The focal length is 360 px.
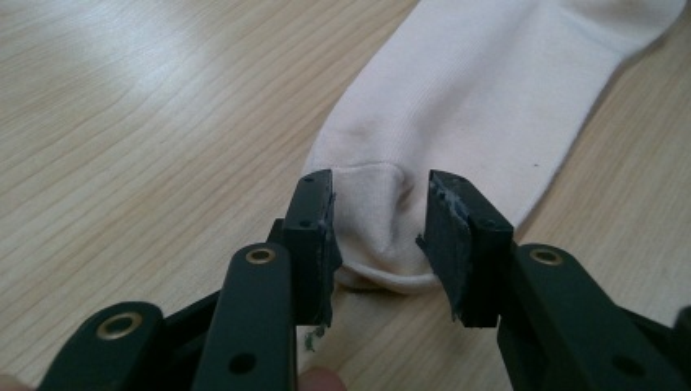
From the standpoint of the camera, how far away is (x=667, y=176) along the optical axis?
0.12m

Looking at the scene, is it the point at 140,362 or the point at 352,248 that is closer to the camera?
the point at 140,362

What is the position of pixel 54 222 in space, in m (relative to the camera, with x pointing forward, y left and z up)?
(0.119, 0.099, -0.009)

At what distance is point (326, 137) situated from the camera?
0.372ft

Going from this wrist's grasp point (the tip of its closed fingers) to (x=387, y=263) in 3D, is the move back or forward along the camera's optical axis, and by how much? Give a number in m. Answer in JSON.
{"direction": "back", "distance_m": 0.018}

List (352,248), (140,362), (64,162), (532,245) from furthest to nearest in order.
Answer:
(64,162)
(352,248)
(532,245)
(140,362)

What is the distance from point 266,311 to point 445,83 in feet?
0.34

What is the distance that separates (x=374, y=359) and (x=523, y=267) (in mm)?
54

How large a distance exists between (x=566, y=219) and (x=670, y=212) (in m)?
0.04

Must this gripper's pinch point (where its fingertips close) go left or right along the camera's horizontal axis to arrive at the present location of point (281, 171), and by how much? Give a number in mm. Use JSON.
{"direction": "left", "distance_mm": 33}

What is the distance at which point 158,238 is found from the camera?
0.381 ft

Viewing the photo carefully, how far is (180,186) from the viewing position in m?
0.12

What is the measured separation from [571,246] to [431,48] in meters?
0.09

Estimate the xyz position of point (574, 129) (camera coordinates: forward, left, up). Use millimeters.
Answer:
(134, -87, 25)

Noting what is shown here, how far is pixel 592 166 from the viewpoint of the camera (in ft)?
0.42

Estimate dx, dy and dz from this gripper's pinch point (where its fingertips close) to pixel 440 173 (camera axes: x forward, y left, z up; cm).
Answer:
(-2.1, -1.5, 1.3)

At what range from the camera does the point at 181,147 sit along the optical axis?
0.13 m

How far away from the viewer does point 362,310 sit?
105 mm

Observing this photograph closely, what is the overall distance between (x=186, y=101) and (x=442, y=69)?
10.2 cm

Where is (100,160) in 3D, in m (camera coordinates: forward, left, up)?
(0.131, 0.092, 0.013)

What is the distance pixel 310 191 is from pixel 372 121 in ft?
0.12

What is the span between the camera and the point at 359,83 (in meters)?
0.13

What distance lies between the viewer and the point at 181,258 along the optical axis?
0.11 metres

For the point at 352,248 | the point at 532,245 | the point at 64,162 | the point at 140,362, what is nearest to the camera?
the point at 140,362

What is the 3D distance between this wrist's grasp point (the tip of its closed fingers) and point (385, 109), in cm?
3.5

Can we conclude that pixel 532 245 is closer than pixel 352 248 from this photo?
Yes

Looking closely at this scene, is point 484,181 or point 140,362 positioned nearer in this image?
point 140,362
